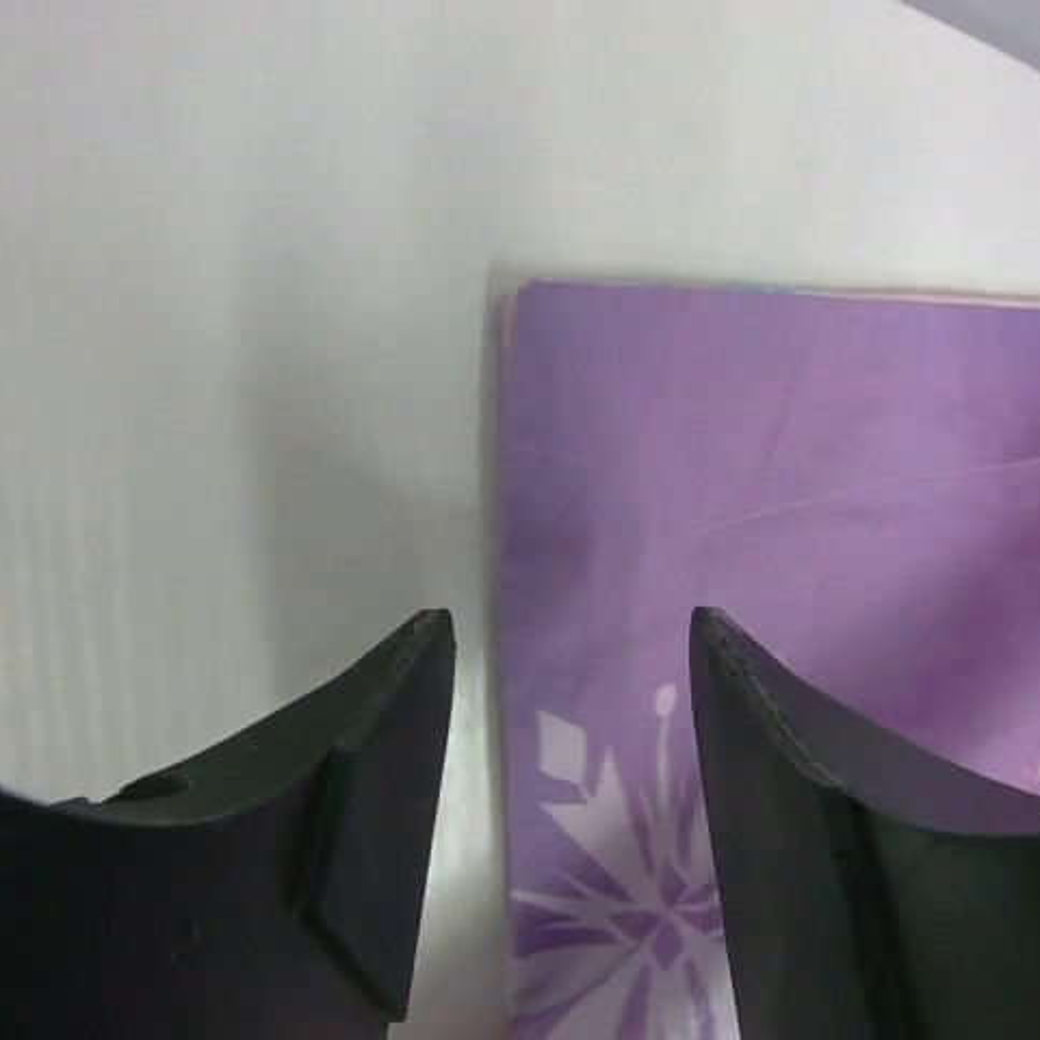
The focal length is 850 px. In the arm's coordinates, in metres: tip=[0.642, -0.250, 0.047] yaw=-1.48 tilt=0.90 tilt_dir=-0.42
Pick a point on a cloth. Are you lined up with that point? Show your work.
Cloth: pixel (969, 510)
Spot straight below the gripper: (536, 617)
Gap right in the picture ≈ 0.128 m
Gap up in the picture ≈ 0.012 m
Picture right, in the arm's axes = (cos(yaw), sin(yaw)) = (cos(-1.48), sin(-1.48)) = (0.091, -0.996)
Picture up, in the arm's axes = (-sin(yaw), cos(yaw)) = (0.996, 0.091)
Move = gap right * picture right + gap up * picture up = 0.128 * (0.091, -0.996) + 0.012 * (0.996, 0.091) = (0.024, -0.126) m
New position = tip + move = (0.642, -0.250) + (0.024, -0.126) = (0.666, -0.376) m
Distance to move = sqrt(0.024^2 + (-0.126)^2) = 0.128 m
Lined up (within 0.02 m)? 0.128 >= 0.02, so no
